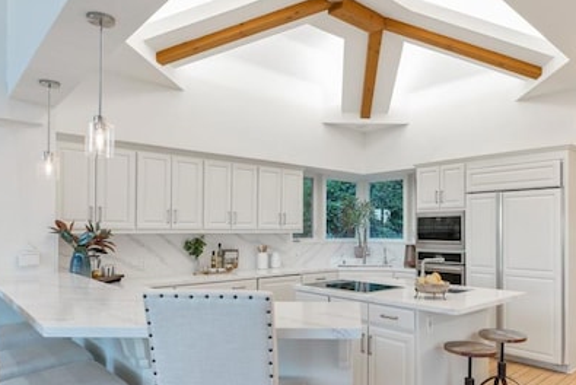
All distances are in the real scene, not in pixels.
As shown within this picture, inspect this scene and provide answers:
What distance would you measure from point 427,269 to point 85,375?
4.09 metres

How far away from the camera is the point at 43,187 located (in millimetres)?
3698

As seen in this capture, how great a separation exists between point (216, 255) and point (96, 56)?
2933 millimetres

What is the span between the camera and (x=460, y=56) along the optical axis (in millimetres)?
4043

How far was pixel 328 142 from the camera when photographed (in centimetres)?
584

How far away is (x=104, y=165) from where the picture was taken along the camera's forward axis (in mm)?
4262

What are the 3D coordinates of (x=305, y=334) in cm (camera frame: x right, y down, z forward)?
(7, 50, 148)

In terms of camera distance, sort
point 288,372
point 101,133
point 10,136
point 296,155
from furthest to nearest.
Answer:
point 296,155 > point 10,136 > point 101,133 > point 288,372

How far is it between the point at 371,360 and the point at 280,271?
86.6 inches

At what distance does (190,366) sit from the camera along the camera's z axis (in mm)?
1361

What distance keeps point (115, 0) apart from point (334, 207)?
15.5 feet

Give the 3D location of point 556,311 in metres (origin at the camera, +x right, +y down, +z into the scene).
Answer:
(2.66, 1.17, 3.85)

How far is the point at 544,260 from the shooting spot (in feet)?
13.1

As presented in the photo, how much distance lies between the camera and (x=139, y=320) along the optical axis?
168cm

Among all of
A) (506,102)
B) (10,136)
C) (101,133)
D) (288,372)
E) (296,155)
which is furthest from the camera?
(296,155)

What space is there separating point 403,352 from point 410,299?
37 cm

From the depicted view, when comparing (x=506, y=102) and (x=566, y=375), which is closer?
(x=566, y=375)

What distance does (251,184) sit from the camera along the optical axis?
516 cm

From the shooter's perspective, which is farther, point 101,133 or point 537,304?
point 537,304

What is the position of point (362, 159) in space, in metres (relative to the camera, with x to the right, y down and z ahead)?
(1.09, -0.46, 6.15)

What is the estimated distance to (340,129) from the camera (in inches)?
235

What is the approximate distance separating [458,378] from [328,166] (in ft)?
10.9

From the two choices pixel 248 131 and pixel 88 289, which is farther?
pixel 248 131
